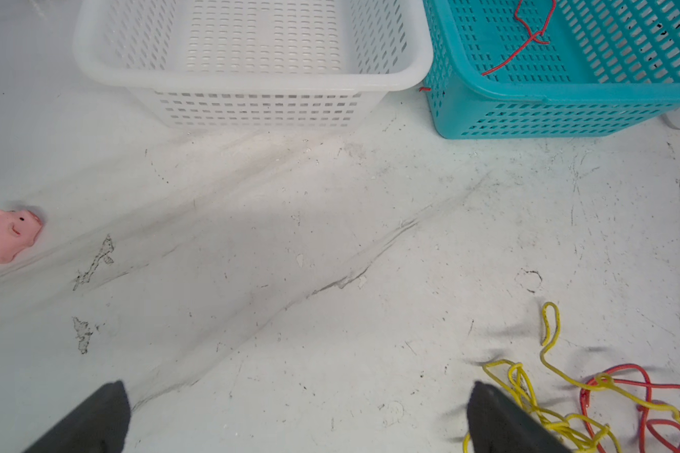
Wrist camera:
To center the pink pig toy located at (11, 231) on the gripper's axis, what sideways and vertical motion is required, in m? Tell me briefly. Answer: Move the gripper 0.223m left and 0.048m down.
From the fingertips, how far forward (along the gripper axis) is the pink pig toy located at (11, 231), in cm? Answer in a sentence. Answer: The forward offset of the pink pig toy located at (11, 231) from the gripper's fingertips along the approach axis is 17.6cm.
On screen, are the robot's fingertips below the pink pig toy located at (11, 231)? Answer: Yes.
